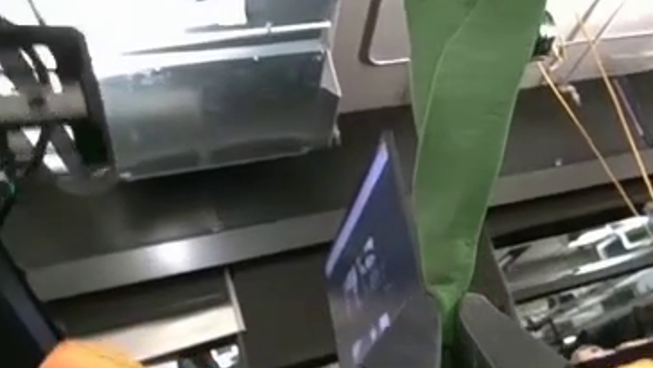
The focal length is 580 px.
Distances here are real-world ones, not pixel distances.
The spot at pixel (322, 341) lies at a distance from the spot at pixel (4, 67) of about 3.10 meters.
For the spot at pixel (4, 67) versus the spot at pixel (381, 0), closer to the camera is the spot at pixel (4, 67).
From the lens, the spot at pixel (278, 108) is about 2.94 meters away.
Looking through the camera, the spot at pixel (569, 171) is about 3.65 meters away.
Looking through the camera, the spot at pixel (549, 295) is about 3.47 meters away.
Taking depth into account, the spot at pixel (381, 0) and the spot at pixel (278, 108) are 0.79 meters apart.
